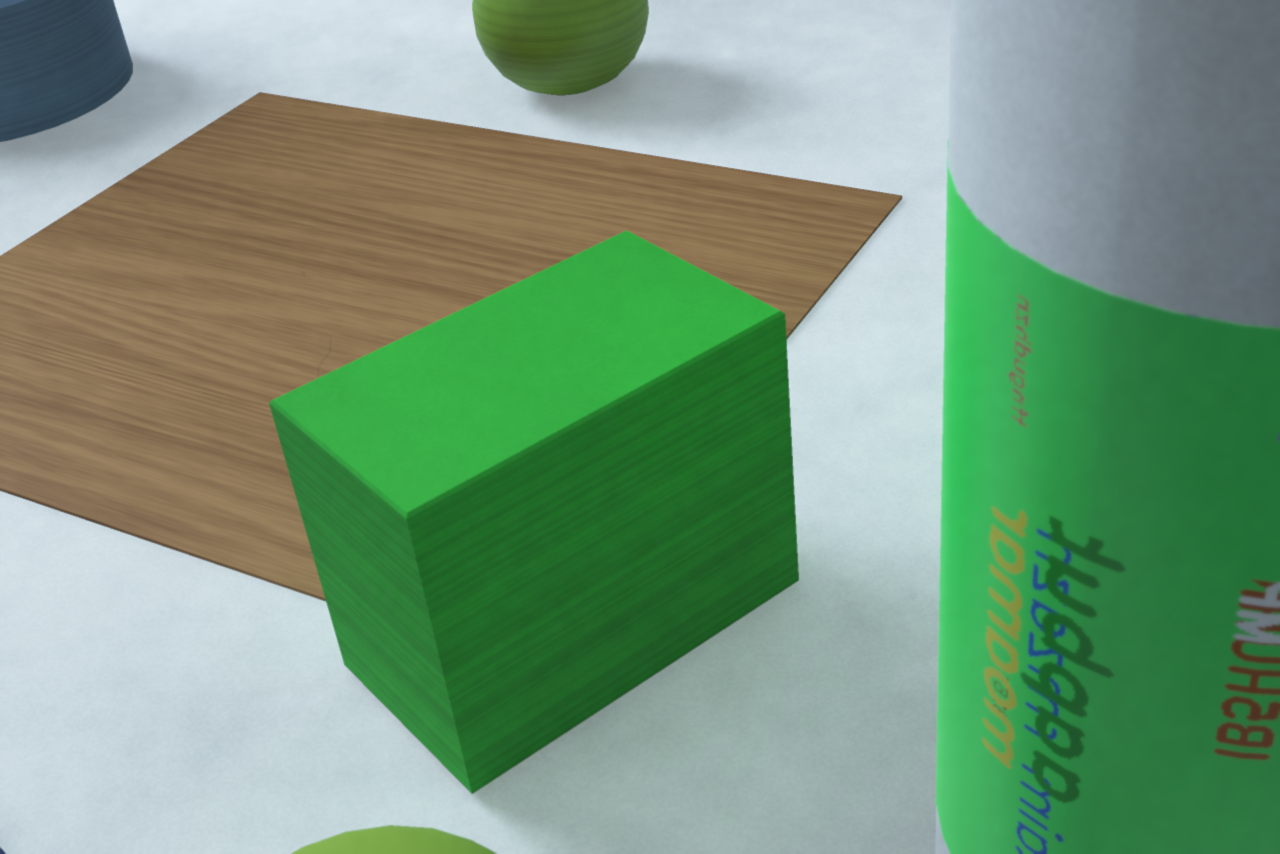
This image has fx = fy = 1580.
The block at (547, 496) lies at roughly 0.29 meters from the camera.
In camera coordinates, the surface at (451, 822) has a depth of 0.30 meters.
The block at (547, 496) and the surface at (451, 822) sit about 0.07 meters from each other.
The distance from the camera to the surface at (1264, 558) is 0.17 meters.
